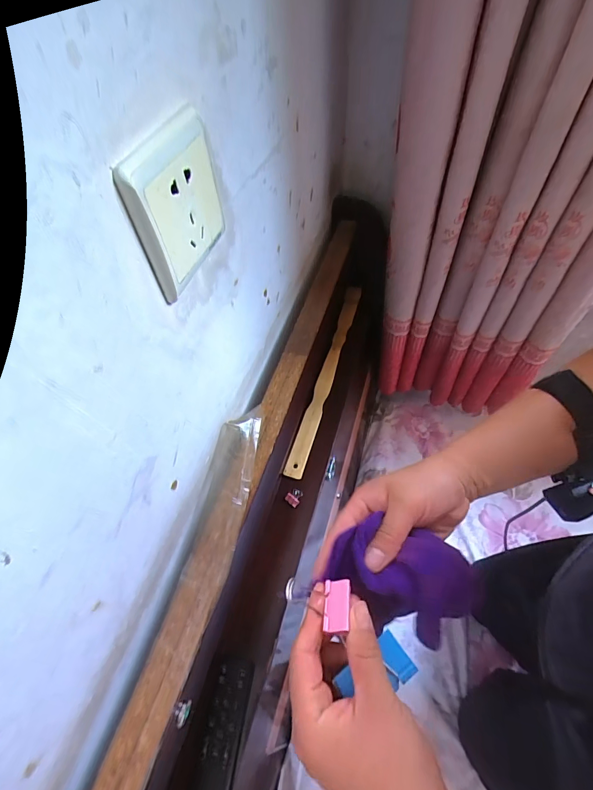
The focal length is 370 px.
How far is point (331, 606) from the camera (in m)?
0.246
